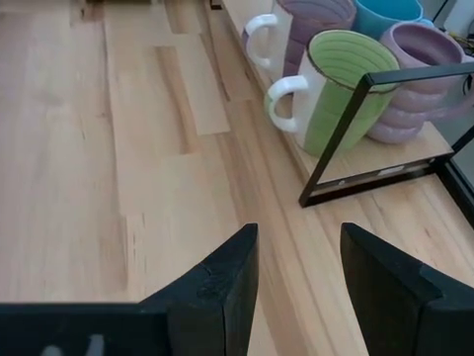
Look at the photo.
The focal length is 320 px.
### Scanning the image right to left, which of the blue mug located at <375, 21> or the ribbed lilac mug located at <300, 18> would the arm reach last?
The ribbed lilac mug

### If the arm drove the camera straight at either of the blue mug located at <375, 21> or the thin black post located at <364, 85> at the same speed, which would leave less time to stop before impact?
The thin black post

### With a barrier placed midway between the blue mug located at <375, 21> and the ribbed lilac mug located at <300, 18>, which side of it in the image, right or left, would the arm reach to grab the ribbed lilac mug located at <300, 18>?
Left

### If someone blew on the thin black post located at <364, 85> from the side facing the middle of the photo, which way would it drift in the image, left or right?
Right

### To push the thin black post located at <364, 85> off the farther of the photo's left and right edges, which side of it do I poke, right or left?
Right

